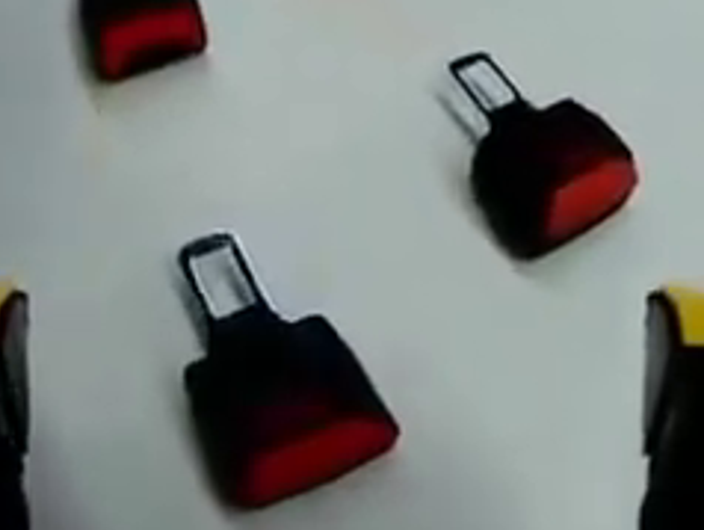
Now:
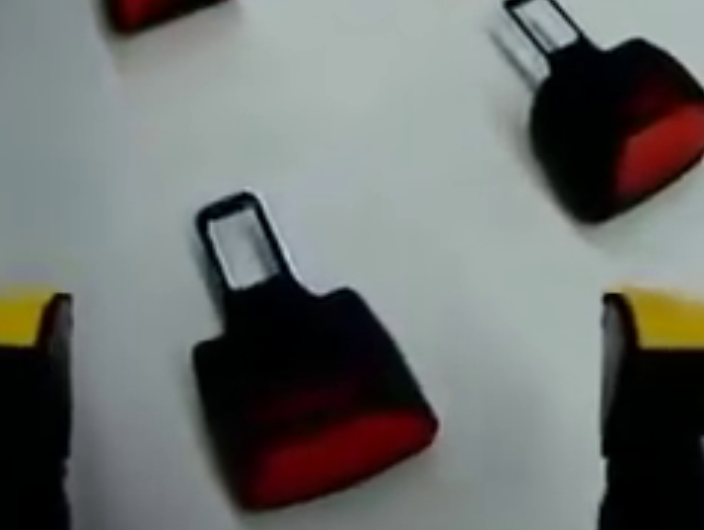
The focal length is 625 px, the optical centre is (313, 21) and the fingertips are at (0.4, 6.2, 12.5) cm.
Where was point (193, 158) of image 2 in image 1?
[171, 201]
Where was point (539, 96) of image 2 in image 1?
[480, 149]
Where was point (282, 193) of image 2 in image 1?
[254, 233]
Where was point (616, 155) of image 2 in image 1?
[547, 203]
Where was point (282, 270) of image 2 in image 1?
[258, 301]
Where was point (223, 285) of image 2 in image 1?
[206, 315]
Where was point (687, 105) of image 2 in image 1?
[611, 159]
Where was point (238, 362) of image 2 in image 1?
[222, 381]
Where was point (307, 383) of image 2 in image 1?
[284, 398]
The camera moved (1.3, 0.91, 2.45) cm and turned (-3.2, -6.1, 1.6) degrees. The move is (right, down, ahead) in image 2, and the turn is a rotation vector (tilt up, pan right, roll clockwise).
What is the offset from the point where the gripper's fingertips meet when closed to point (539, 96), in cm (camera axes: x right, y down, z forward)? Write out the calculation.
Match in image 1: (480, 149)
Lens distortion: too large to triangulate
Depth ≈ 18.5 cm
Right of the camera ≈ 7.1 cm
Down from the camera ≈ 2.3 cm
From the fingertips = (right, down, depth) - fingertips = (7.1, 2.3, 18.5) - (0.4, 6.2, 12.5) = (6.7, -3.9, 6.0) cm
Between the fingers? no
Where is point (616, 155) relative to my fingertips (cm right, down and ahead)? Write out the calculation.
Match in image 1: (547, 203)
Lens distortion: too large to triangulate
Depth ≈ 15.8 cm
Right of the camera ≈ 8.5 cm
Down from the camera ≈ 3.8 cm
From the fingertips = (right, down, depth) - fingertips = (8.5, 3.8, 15.8) - (0.4, 6.2, 12.5) = (8.1, -2.4, 3.3) cm
Between the fingers? no
